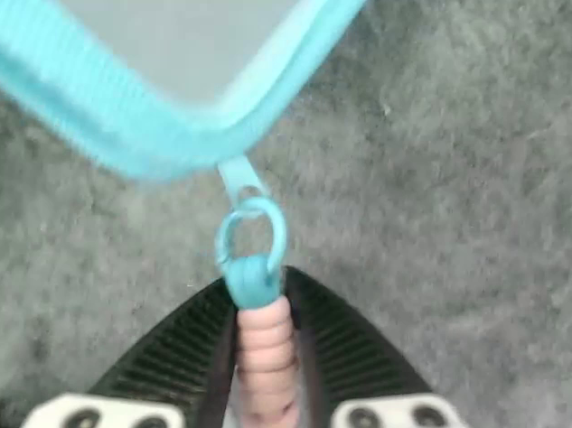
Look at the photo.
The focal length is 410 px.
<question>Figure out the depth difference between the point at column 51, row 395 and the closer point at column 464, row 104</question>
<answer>1.8 inches</answer>
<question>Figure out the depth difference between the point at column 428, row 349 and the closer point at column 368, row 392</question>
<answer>5.5 inches</answer>
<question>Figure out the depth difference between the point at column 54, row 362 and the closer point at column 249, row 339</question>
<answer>4.3 inches</answer>
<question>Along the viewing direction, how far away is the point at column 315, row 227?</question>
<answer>7.9 inches</answer>
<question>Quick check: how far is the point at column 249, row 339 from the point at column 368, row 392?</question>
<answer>1.6 inches</answer>
